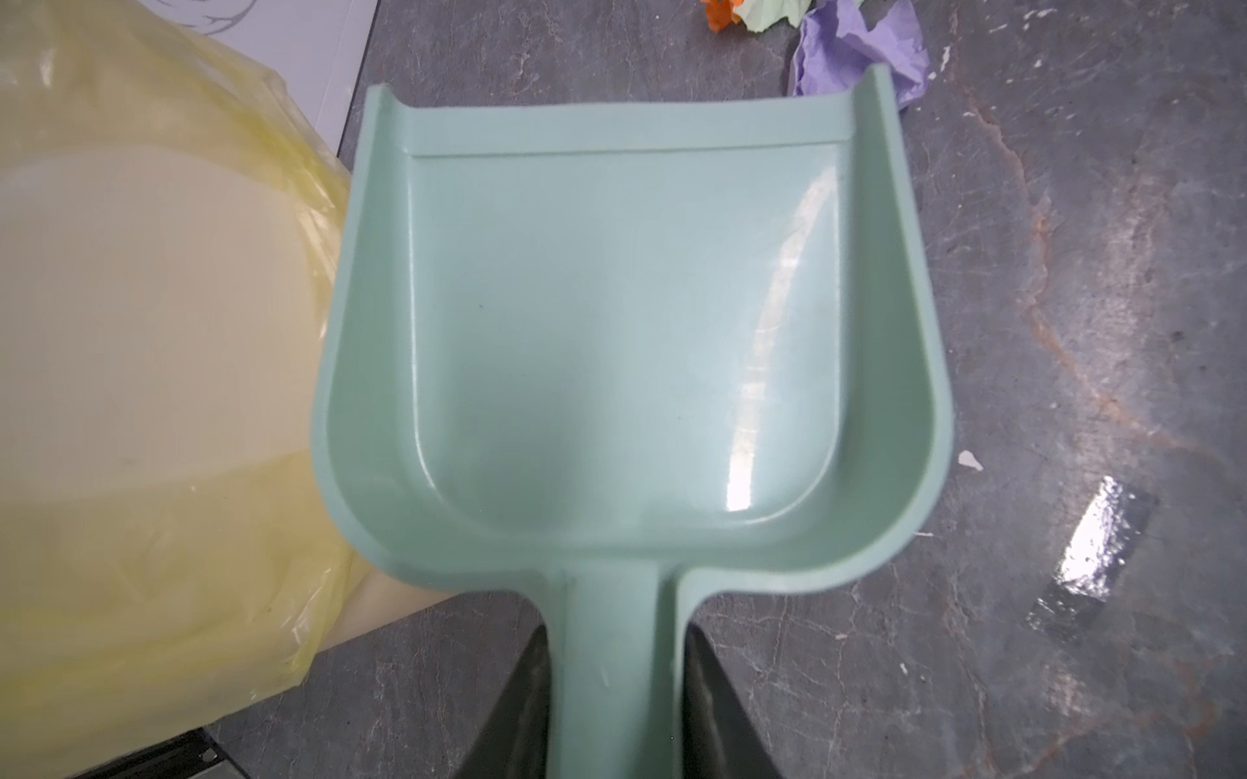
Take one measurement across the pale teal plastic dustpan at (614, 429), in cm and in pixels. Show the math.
True size ≈ 13.4 cm
Endpoints: (313, 440), (950, 417)
Size in the image = √((950 - 313)² + (440 - 417)²) = 637 px
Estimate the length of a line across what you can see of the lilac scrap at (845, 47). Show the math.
True size ≈ 7.5 cm
Endpoints: (799, 42), (928, 56)
Size in the image = √((928 - 799)² + (56 - 42)²) = 130 px
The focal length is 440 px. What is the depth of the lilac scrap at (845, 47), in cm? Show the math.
Distance = focal length × true size / size in the image = 440 × 7.5 / 130 = 25.4 cm
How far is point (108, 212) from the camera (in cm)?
9.7
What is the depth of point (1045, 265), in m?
0.209
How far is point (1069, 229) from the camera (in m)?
0.207
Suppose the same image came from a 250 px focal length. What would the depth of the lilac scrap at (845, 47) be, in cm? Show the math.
Distance = focal length × true size / size in the image = 250 × 7.5 / 130 = 14.4 cm
